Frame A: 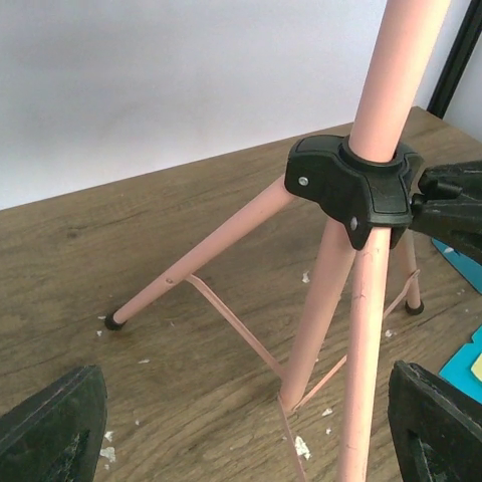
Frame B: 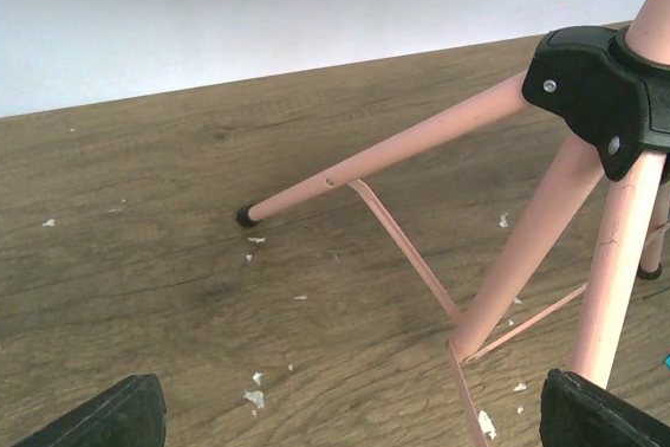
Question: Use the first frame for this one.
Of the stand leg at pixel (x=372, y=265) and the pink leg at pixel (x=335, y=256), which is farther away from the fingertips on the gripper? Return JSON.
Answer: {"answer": "pink leg"}

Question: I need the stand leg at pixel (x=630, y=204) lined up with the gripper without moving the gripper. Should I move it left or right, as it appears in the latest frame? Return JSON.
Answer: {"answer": "left"}

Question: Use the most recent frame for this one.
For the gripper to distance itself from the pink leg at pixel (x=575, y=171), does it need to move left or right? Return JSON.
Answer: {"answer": "left"}

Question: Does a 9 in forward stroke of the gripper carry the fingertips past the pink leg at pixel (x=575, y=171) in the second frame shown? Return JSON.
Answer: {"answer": true}

